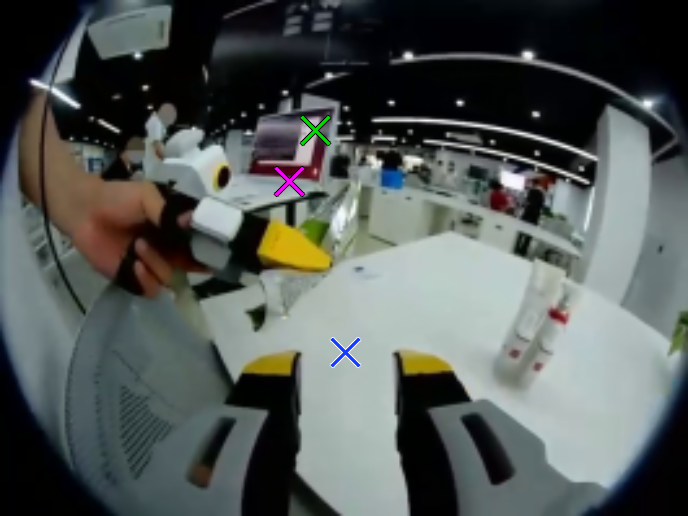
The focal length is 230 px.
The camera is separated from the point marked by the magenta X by 61.1 centimeters.
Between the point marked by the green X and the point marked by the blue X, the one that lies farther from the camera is the point marked by the green X.
